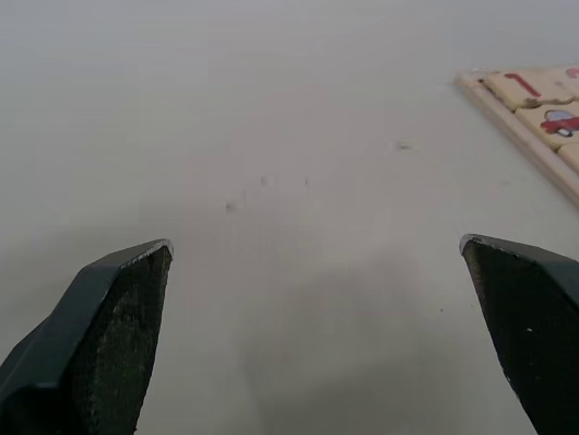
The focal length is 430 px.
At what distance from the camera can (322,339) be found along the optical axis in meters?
0.118

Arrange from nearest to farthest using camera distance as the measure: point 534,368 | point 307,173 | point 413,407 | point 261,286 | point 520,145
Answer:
1. point 534,368
2. point 413,407
3. point 261,286
4. point 307,173
5. point 520,145

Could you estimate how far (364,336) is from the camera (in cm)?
11.9

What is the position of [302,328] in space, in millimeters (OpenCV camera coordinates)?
(3, 31, 120)

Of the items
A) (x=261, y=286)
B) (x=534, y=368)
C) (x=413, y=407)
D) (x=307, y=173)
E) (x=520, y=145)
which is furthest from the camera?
(x=520, y=145)

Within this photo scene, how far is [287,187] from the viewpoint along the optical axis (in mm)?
156

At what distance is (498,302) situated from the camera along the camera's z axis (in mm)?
87

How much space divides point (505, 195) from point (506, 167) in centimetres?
1.7

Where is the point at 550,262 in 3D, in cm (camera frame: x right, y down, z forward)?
(4.5, 0.8, 7.5)

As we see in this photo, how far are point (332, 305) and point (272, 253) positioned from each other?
2.5 cm

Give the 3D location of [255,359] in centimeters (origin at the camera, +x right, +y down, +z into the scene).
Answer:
(-0.9, 3.7, 11.2)

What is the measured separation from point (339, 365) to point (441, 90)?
0.153 meters

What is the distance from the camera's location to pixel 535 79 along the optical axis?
8.52 inches

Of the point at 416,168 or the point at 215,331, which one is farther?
the point at 416,168

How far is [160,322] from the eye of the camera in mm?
90

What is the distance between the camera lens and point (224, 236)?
0.138m

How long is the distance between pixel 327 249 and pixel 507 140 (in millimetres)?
106

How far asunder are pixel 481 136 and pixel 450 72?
0.052 meters

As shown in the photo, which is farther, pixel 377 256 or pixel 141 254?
pixel 377 256

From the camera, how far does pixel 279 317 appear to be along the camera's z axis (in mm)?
121

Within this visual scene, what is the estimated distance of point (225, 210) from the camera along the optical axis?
5.75 inches

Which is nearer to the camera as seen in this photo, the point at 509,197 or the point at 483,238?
the point at 483,238
